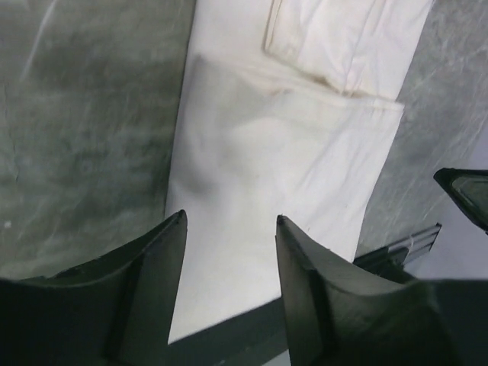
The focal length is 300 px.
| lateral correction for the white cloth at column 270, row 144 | right |
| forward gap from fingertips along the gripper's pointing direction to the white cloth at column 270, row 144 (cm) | 7.6 |
